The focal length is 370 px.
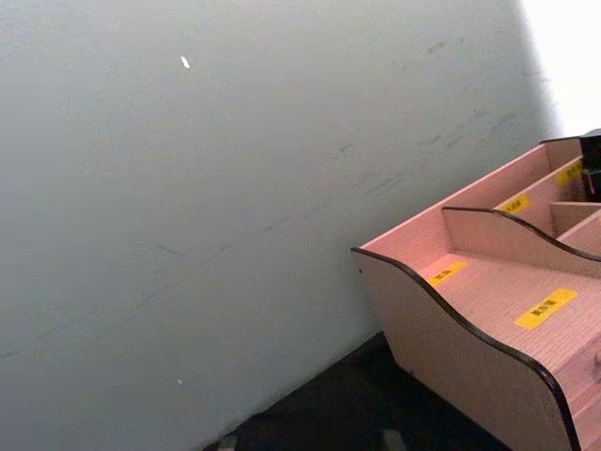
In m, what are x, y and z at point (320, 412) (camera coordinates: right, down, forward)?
(0.020, 0.212, 0.404)

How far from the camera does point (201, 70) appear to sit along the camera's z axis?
0.338 metres

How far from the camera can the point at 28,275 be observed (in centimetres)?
32.7

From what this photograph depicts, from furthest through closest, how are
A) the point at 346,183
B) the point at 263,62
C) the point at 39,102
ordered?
the point at 346,183 → the point at 263,62 → the point at 39,102

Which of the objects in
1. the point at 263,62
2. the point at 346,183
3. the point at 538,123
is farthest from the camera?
the point at 538,123

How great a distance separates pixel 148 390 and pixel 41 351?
0.109m

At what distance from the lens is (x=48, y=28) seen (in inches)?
11.57

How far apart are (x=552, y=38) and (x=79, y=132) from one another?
550mm

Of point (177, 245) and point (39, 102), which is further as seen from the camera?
point (177, 245)

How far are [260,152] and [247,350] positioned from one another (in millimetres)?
220

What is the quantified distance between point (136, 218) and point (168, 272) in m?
0.062

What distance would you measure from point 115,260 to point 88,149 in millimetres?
104

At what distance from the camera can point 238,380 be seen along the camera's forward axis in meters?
0.419

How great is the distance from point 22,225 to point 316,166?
27.7 centimetres

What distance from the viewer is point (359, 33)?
14.89 inches

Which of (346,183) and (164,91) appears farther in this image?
(346,183)

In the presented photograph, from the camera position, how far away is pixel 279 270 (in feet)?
1.334

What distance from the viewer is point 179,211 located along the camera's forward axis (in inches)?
14.10

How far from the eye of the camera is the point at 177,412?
403 mm

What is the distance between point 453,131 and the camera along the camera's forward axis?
1.455 ft

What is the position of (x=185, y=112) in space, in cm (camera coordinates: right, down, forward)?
(-10.8, -9.9, 34.1)

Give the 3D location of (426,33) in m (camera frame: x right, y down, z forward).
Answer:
(0.137, -0.205, 0.403)

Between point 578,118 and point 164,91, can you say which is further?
point 578,118
